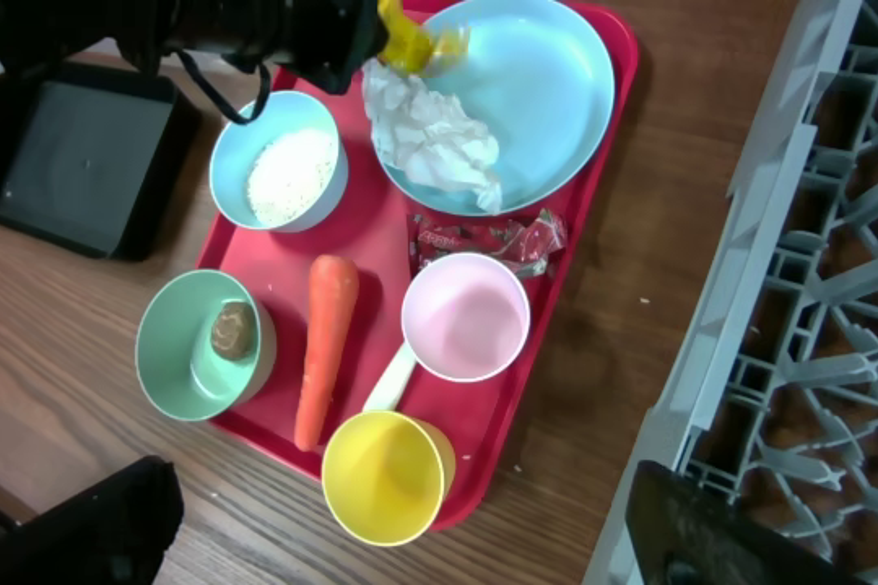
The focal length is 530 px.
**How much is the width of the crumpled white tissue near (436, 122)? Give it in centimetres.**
6.9 cm.

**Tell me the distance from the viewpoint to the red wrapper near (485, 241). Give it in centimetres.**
38.0 cm.

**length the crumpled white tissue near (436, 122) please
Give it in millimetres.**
110 mm.

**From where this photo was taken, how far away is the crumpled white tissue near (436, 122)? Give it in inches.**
15.5 in.

